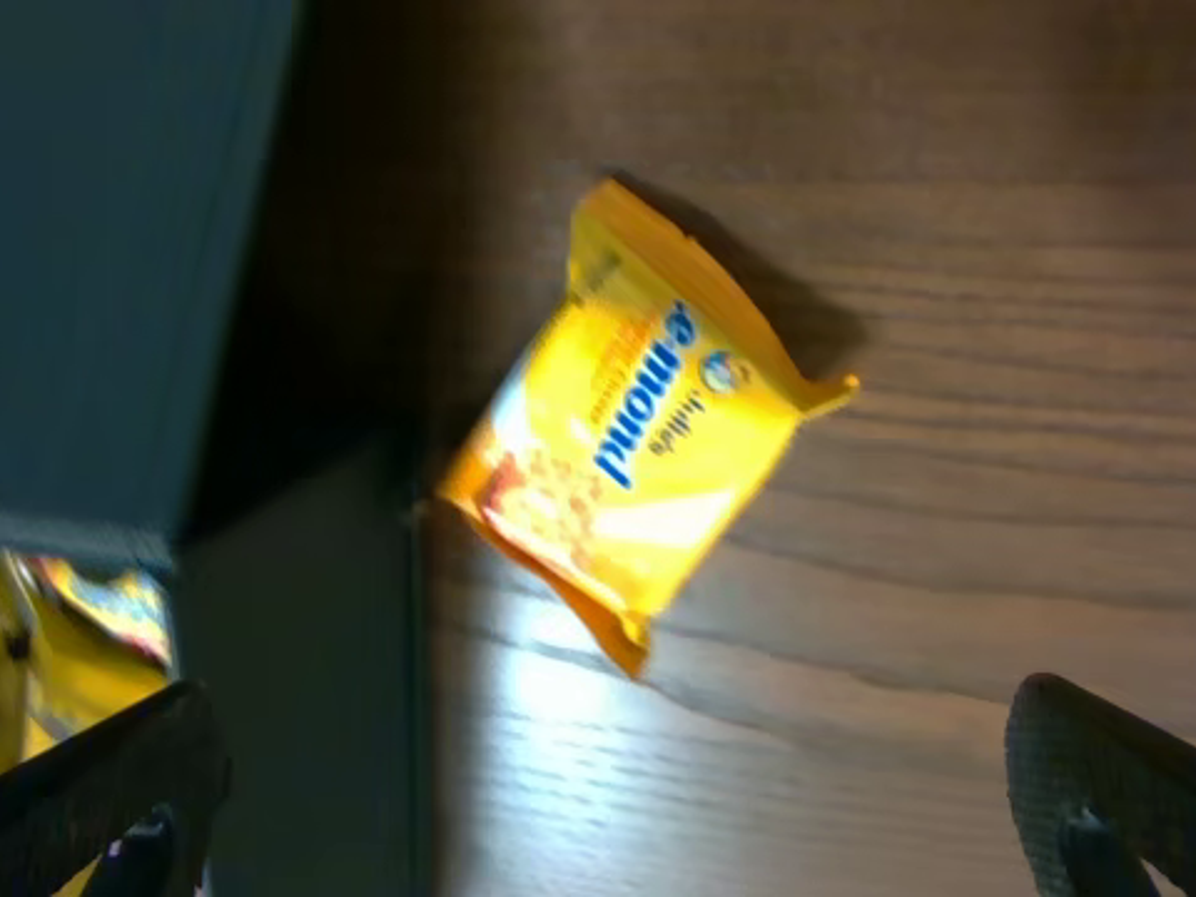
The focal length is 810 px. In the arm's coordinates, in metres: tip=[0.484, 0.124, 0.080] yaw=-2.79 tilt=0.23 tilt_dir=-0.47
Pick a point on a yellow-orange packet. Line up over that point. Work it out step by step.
Yellow-orange packet: at (619, 457)
Going straight down, the gripper lands at: (656, 539)
Gap right in the picture ≈ -0.007 m
Gap up in the picture ≈ 0.016 m
Picture right, in the arm's axes = (cos(yaw), sin(yaw)) = (cos(-2.79), sin(-2.79)) = (-0.939, -0.344)
Picture up, in the arm's axes = (-sin(yaw), cos(yaw)) = (0.344, -0.939)
Move = gap right × picture right + gap up × picture up = -0.007 × (-0.939, -0.344) + 0.016 × (0.344, -0.939) = (0.012, -0.013) m
Goal = tip + move = (0.484, 0.124) + (0.012, -0.013) = (0.496, 0.111) m
Distance to move = √(0.012² + (-0.013)²) = 0.018 m
Already lined up (within 0.02 m)? 0.018 < 0.02, so yes
